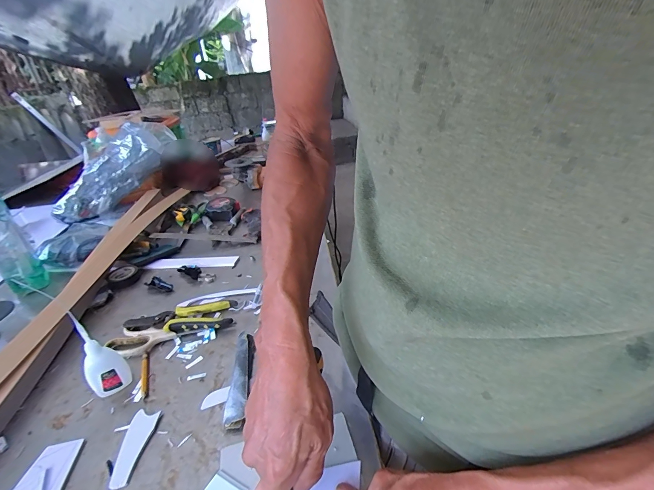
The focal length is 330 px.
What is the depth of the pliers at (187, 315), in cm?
54.1
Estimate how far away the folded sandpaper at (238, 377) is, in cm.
42.7
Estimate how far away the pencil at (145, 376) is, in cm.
45.0
